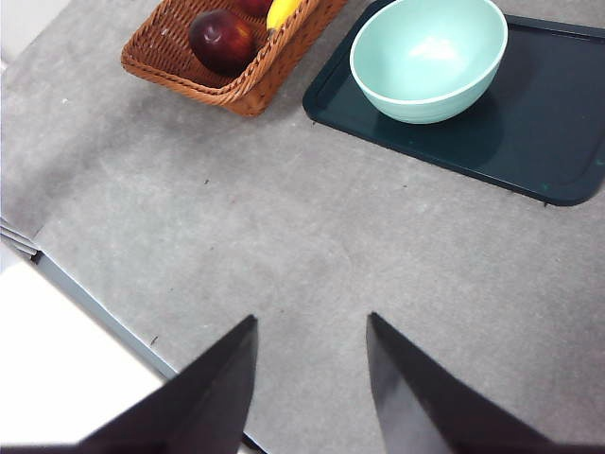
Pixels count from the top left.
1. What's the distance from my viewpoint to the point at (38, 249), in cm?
46.0 cm
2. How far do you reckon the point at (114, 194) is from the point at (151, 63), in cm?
15.5 cm
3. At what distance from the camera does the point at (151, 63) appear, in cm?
48.5 cm
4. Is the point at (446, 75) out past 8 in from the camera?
yes
